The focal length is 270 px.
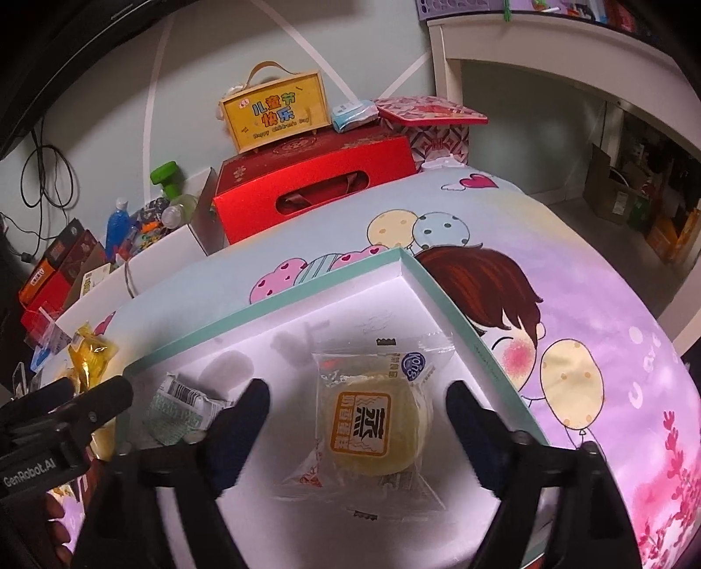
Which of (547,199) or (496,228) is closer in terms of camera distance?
(496,228)

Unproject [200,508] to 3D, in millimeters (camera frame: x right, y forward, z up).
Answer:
(-36, 42, -46)

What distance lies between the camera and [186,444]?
0.207 feet

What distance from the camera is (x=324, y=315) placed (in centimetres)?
21.9

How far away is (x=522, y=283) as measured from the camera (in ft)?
0.628

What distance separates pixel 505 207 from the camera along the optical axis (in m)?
0.260

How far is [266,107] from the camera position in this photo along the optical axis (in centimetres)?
39.4

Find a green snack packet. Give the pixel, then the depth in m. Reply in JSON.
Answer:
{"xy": [175, 414], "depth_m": 0.153}

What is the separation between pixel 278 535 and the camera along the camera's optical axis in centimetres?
11.8

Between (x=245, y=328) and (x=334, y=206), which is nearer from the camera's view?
(x=245, y=328)

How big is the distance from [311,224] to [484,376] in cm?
25.7

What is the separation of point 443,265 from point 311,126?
1.438 ft

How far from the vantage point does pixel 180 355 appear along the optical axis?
0.672 ft

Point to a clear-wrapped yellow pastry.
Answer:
(373,427)

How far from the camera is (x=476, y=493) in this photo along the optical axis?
0.117 m

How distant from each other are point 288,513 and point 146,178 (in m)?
0.731

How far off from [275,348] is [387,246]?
140mm

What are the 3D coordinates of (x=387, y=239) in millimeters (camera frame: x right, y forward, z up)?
(32, 260, 68)
